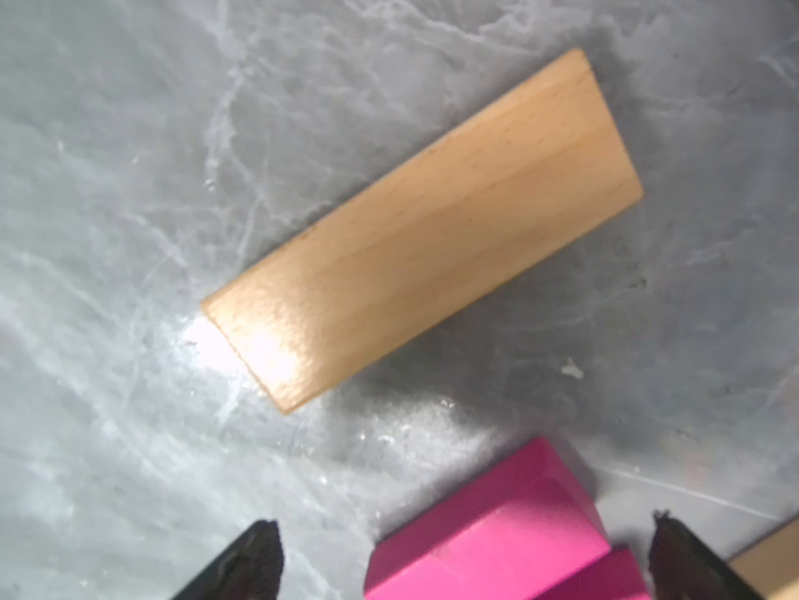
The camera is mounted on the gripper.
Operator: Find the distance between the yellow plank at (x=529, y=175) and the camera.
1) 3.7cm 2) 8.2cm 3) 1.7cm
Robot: 2)
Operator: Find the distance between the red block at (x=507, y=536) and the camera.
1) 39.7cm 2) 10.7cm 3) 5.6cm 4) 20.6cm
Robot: 2)
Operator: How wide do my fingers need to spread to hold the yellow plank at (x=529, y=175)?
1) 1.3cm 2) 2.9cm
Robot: 2)
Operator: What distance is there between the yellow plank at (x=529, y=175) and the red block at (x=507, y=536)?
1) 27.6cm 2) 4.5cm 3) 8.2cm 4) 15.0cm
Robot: 3)
